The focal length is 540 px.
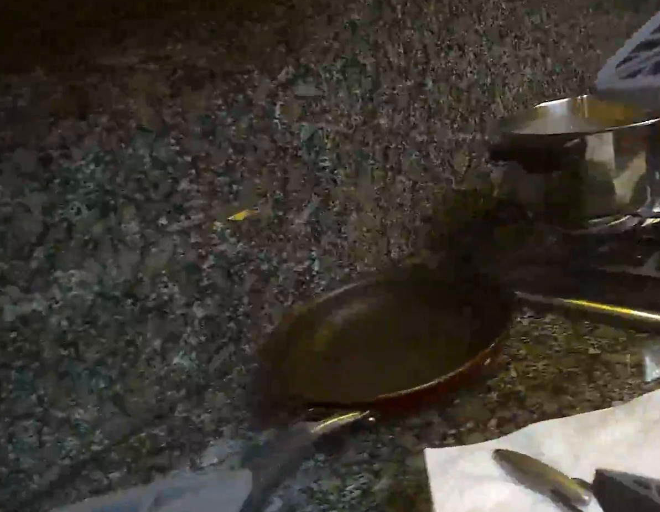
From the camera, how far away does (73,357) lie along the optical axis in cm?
43.3

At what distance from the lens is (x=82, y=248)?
1.417 ft

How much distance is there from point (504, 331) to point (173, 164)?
0.999 feet

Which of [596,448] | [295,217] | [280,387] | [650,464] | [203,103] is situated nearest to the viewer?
[650,464]

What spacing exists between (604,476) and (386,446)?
0.275 metres

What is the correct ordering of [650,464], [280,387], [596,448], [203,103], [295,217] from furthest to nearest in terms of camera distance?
[295,217]
[203,103]
[280,387]
[596,448]
[650,464]

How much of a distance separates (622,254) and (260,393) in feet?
1.136

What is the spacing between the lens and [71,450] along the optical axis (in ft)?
1.422

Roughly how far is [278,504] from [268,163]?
12.43 inches

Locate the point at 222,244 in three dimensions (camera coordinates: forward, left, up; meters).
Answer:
(0.508, 0.099, 0.012)

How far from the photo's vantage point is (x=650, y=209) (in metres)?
0.471

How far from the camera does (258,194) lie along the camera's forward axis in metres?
0.524

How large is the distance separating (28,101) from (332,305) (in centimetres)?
29.1

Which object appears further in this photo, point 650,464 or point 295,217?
point 295,217

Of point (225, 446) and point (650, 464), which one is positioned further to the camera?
point (225, 446)

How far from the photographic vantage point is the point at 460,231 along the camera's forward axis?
2.197 ft

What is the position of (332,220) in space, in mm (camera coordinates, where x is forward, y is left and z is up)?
(583, -1, 40)

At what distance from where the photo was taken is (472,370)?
0.351 meters

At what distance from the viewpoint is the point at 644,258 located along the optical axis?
430mm

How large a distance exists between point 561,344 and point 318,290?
0.267 metres

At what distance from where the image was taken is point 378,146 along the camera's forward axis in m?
0.613

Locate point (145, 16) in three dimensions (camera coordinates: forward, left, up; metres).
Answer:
(0.446, 0.148, 0.191)
